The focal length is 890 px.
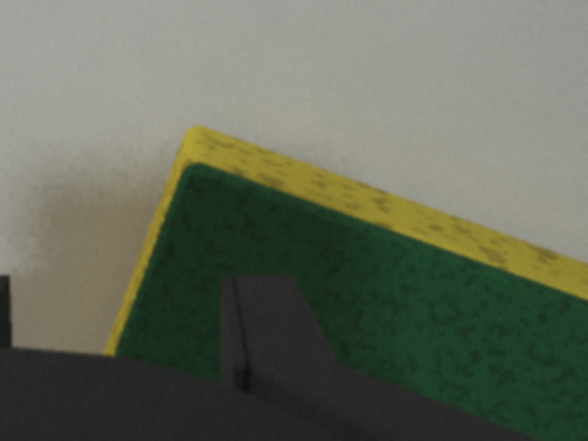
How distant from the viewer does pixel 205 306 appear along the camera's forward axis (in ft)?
0.53

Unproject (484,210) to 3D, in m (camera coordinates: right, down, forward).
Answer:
(0.042, -0.003, 0.205)

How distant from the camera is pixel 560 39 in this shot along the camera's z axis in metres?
0.20

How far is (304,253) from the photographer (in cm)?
16.1

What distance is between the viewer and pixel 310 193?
169 mm

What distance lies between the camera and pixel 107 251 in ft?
0.65

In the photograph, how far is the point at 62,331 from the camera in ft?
0.67

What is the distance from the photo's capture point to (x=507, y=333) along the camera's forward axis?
17.0 cm

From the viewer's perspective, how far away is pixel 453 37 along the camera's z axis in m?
0.19

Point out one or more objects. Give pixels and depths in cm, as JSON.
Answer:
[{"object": "sponge", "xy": [423, 308], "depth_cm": 16.7}]
